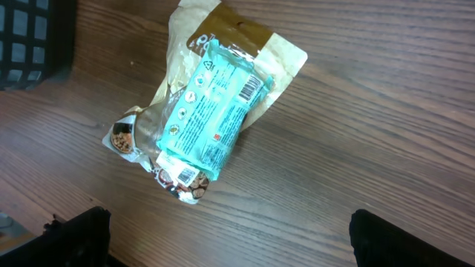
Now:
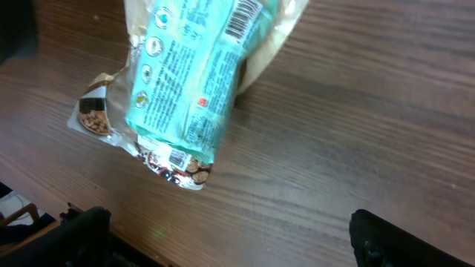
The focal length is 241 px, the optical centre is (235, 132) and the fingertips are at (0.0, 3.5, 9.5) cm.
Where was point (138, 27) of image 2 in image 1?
[177, 81]
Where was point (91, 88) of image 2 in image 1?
[124, 115]
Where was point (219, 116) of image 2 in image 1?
[227, 147]
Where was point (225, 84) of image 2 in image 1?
[235, 127]
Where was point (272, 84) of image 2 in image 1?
[261, 129]
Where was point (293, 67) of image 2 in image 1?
[277, 120]
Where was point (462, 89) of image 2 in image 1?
[372, 146]
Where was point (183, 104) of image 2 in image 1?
[203, 137]
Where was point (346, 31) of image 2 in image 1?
[310, 103]
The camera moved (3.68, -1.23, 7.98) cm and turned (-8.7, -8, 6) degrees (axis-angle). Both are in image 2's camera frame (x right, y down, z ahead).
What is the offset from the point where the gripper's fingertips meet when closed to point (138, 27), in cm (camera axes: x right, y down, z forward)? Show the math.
In image 1: (177, 81)
Lens distortion: small
With the camera's turn undone = (177, 81) rotated by (8.7, 8, -6) degrees = (203, 48)
Parallax in x = 203 - 138 = 65 px
Pixels from centre = 203 - 235 = -32 px
Depth = (focal length · move right - pixels from centre · move ahead) / parallax = (241 · 3.68 - (-32) · 7.98) / 65 = (886.88 - (-255.36)) / 65 = 1142.24 / 65 = 17.6 cm
Right of the camera = (x - centre x) · depth / focal length = (138 - 235) · 17.6 / 241 = -7.1 cm
Down from the camera = (y - centre y) · depth / focal length = (27 - 132) · 17.6 / 241 = -7.7 cm
From the fingertips = (right, down, depth) - fingertips = (-7.1, -7.7, 17.6) - (0.0, 3.5, 9.5) = (-7.1, -11.2, 8.1) cm
Between the fingers? no
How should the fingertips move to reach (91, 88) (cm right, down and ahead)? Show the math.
In image 1: (124, 115)
Lens distortion: small
With the camera's turn undone = (124, 115) rotated by (8.7, 8, -6) degrees = (158, 89)
Parallax in x = 158 - 91 = 67 px
Pixels from centre = 158 - 235 = -77 px
Depth = (focal length · move right - pixels from centre · move ahead) / parallax = (241 · 3.68 - (-77) · 7.98) / 67 = (886.88 - (-614.46)) / 67 = 1501.34 / 67 = 22.4 cm
Right of the camera = (x - centre x) · depth / focal length = (91 - 235) · 22.4 / 241 = -13.4 cm
Down from the camera = (y - centre y) · depth / focal length = (88 - 132) · 22.4 / 241 = -4.1 cm
From the fingertips = (right, down, depth) - fingertips = (-13.4, -4.1, 22.4) - (0.0, 3.5, 9.5) = (-13.4, -7.6, 12.9) cm
Between the fingers? no
